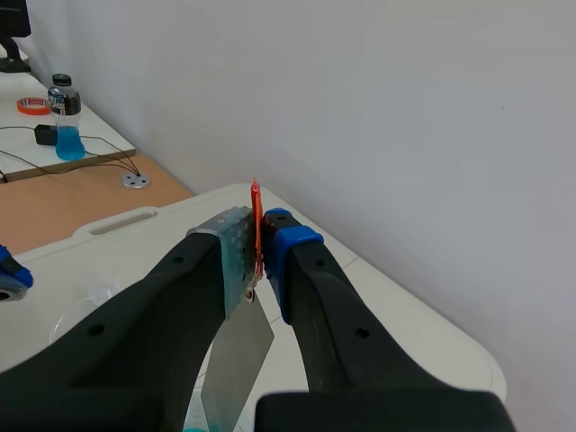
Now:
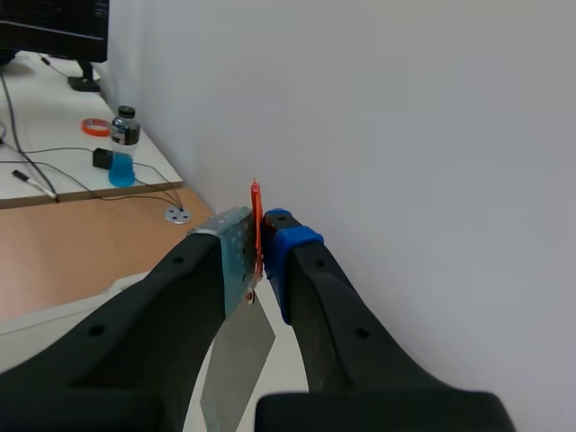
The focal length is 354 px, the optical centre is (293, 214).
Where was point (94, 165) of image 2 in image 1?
[39, 142]
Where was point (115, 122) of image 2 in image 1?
[52, 92]
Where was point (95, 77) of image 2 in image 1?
[23, 57]
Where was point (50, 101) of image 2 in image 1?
out of view
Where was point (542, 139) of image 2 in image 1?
[452, 36]
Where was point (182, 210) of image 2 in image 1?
[139, 175]
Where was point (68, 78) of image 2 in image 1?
out of view
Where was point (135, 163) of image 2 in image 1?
[82, 136]
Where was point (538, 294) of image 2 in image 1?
[467, 181]
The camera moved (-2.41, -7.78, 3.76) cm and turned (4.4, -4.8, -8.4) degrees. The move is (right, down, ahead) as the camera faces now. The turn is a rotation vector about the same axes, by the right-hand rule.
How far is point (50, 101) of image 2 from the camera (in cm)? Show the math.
In image 1: out of view, so can't triangulate
Depth by eye ≈ 121.5 cm
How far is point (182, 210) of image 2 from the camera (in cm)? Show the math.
In image 1: (139, 175)
Lens distortion: small
Corrected for the turn = (139, 175) rotated by (-4.4, 4.8, 8.4) degrees = (179, 184)
Shift in y = 184 - 210 = -26 px
Pixels from centre = 184 - 214 = -30 px
Depth = (focal length · move down - pixels from centre · move ahead) / shift = (354 · (-7.78) - (-30) · 3.76) / (-26) = (-2754.12 - (-112.8)) / (-26) = -2641.32 / (-26) = 101.6 cm
